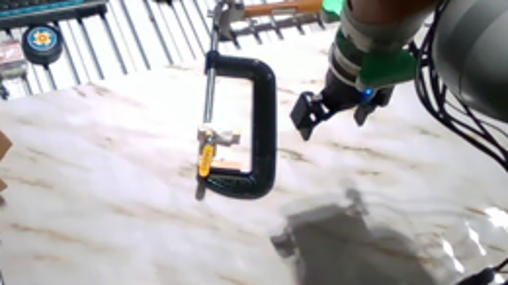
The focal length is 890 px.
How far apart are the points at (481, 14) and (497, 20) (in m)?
0.019
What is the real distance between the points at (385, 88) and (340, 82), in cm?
10.6
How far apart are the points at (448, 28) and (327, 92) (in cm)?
36.3
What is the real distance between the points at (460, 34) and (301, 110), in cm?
40.1
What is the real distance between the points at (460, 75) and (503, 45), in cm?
5.4
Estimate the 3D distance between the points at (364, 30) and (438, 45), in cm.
19.5
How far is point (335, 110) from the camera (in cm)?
125.7
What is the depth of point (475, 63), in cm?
84.9
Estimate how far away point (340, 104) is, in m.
1.248
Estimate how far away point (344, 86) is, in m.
1.196
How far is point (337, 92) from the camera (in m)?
1.216
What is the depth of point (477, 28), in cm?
85.0
